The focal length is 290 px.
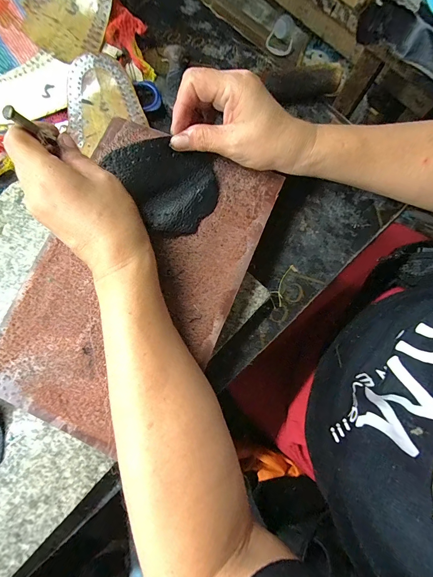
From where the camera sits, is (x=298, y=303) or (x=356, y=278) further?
(x=356, y=278)

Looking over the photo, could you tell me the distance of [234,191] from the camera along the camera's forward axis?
0.884ft

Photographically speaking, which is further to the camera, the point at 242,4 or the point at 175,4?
the point at 242,4

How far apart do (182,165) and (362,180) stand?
16.6 cm

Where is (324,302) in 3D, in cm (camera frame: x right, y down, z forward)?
(17.7, 2.2, 49.3)

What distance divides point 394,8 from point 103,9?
457mm

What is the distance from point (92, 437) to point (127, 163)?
8.98 inches

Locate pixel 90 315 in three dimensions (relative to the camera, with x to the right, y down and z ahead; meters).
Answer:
(-0.111, 0.024, 0.254)

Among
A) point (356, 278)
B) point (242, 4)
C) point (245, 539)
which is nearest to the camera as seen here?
point (245, 539)

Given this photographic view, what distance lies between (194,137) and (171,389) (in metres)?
0.199

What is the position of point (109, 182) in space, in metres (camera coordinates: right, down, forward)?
(-0.079, -0.078, 0.209)

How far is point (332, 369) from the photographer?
33.7cm

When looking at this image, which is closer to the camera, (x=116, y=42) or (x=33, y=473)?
(x=33, y=473)

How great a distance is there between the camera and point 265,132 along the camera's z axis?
0.231 m

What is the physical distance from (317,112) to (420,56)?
0.305 m

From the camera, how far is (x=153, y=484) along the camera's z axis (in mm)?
180

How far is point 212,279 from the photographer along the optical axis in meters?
0.258

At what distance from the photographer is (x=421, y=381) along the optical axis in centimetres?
24.5

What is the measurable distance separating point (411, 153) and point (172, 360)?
0.264 m

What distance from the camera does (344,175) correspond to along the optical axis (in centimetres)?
26.8

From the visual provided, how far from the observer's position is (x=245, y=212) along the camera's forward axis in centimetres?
26.6

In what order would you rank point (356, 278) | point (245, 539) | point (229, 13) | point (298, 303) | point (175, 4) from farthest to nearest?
point (229, 13) > point (356, 278) > point (175, 4) > point (298, 303) > point (245, 539)

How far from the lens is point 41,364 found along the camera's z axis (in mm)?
247
